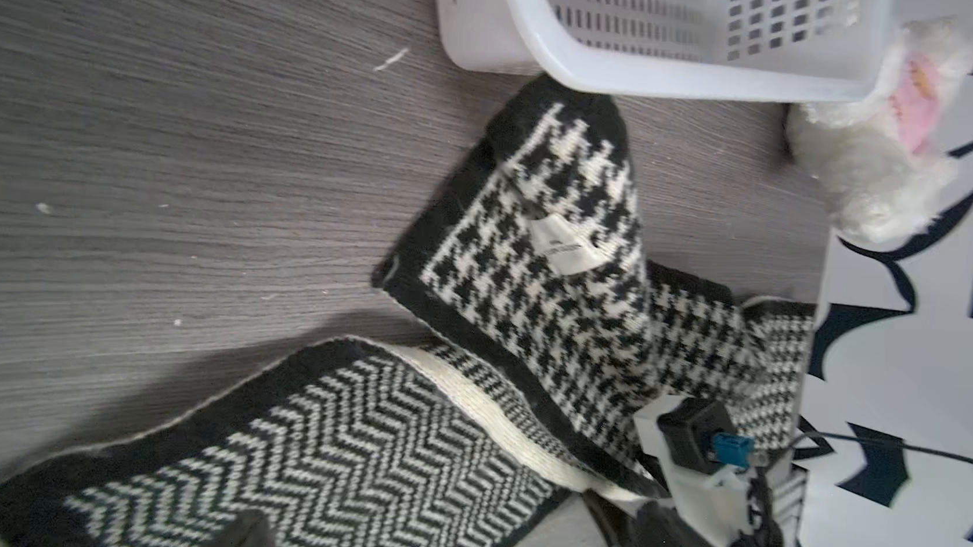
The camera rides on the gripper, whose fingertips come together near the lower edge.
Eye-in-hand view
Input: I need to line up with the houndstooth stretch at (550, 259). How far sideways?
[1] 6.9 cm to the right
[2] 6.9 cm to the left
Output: 1
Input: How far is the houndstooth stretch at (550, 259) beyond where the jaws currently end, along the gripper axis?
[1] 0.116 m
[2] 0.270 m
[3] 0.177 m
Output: 3
